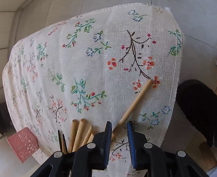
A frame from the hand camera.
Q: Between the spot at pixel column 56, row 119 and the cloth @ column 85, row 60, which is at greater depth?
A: The spot at pixel column 56, row 119.
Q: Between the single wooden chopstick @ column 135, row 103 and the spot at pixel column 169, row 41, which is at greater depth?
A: The single wooden chopstick @ column 135, row 103.
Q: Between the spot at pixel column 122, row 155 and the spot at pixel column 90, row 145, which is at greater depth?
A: The spot at pixel column 122, row 155.
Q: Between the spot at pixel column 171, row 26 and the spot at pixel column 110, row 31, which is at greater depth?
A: The spot at pixel column 110, row 31.
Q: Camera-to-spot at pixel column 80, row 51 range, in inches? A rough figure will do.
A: 5in.
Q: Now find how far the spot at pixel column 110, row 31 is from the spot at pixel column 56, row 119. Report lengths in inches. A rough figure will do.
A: 7in.
